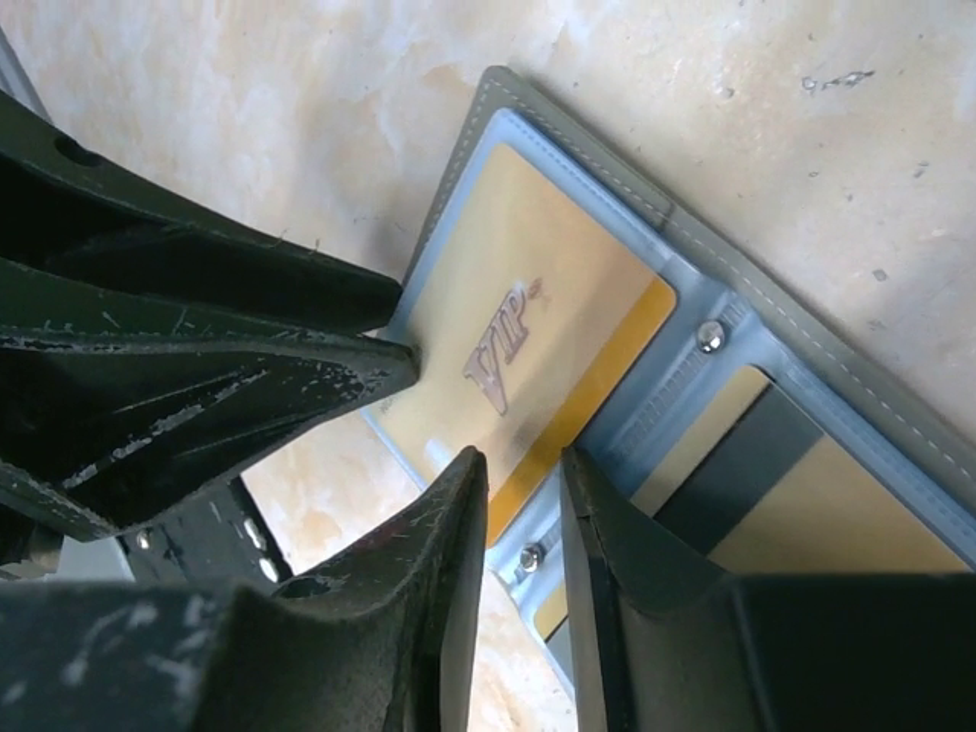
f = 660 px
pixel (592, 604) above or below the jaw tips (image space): below
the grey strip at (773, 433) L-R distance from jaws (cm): 5 to the right
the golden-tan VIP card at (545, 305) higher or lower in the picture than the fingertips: higher
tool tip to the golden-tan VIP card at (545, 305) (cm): 4
